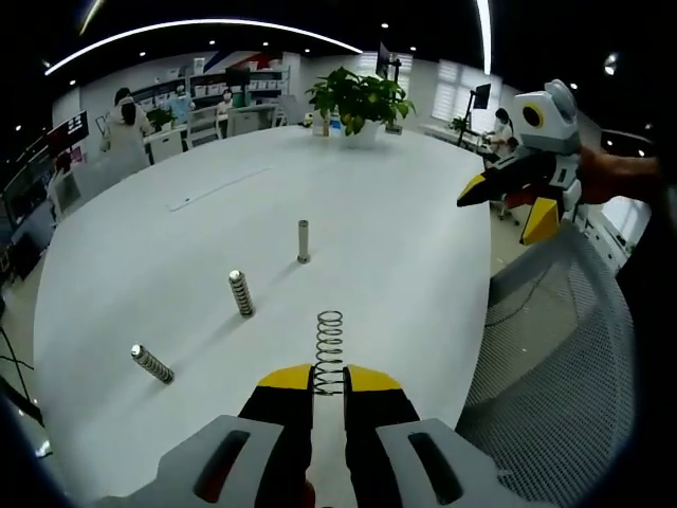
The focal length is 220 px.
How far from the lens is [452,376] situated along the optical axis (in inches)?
7.24

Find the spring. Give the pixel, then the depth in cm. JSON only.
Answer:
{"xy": [329, 347], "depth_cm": 20.6}

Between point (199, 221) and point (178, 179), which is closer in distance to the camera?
point (199, 221)

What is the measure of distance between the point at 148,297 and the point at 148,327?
0.163 feet

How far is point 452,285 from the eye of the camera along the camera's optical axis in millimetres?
280

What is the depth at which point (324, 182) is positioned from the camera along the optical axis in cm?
49.5

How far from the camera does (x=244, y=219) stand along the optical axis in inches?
14.12

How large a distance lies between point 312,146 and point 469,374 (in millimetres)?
840

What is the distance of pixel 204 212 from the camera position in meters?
0.37

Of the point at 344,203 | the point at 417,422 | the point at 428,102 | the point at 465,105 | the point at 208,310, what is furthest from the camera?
the point at 428,102

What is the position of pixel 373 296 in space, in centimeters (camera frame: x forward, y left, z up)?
(25.7, -4.7, -3.8)

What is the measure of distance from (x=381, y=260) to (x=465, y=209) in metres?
0.34

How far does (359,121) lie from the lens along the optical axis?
67.6 centimetres

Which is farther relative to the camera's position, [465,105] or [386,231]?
[465,105]

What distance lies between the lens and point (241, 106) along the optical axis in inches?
117.31

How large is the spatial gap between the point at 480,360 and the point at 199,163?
89.4cm

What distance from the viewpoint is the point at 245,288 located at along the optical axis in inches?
7.93

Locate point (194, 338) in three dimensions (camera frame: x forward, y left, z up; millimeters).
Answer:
(194, 146, -78)
